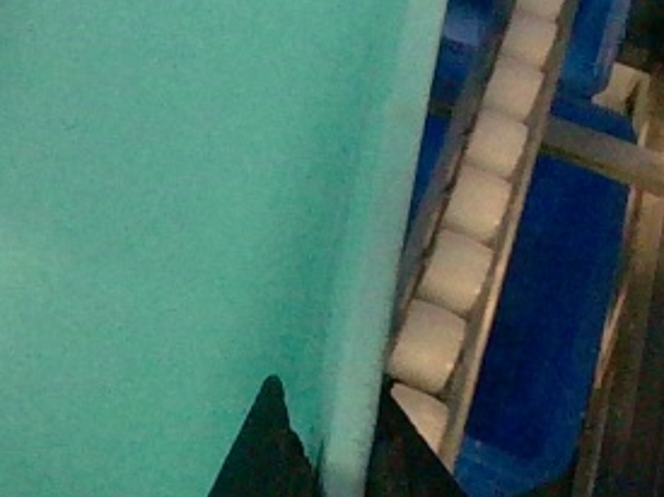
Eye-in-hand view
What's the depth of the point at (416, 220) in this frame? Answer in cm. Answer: About 42.5 centimeters.
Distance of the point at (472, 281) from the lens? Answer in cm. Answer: Estimated at 41.3 centimeters.
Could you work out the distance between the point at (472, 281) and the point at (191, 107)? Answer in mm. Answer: Around 241 millimeters.
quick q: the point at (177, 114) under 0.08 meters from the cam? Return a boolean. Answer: False
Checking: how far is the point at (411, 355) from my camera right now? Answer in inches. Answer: About 15.2 inches from the camera.
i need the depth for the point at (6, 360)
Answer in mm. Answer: The point at (6, 360) sits about 176 millimeters away.
